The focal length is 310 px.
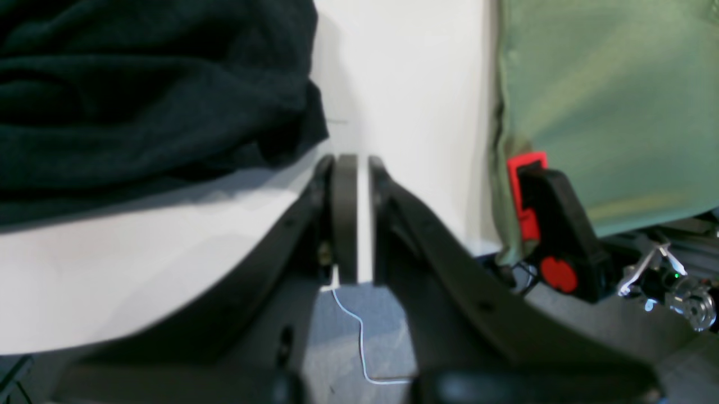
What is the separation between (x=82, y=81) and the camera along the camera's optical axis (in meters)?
0.114

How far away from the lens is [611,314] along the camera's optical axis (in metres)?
1.646

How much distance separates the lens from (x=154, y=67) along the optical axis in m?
0.119

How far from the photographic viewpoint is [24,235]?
127 millimetres

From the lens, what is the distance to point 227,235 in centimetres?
15.1

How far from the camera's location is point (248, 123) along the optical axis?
119 mm

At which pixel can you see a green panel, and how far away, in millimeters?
(606, 100), 222 millimeters

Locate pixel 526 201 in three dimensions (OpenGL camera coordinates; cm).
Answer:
(10.7, 0.1, -19.8)

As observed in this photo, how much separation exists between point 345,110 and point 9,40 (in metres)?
0.137

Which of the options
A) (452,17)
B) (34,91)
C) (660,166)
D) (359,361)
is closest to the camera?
(34,91)

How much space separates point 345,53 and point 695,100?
0.312 metres

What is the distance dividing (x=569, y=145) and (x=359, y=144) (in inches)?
6.08

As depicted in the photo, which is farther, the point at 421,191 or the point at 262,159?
the point at 421,191

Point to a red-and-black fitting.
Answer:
(544, 224)

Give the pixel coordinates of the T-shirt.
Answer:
(140,84)

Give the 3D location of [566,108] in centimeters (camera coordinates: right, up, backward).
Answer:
(14.1, 6.5, -21.0)

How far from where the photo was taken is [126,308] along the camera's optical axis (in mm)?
140

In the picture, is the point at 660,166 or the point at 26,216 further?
the point at 660,166

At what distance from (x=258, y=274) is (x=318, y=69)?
12.4 centimetres

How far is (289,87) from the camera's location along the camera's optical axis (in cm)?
12.3
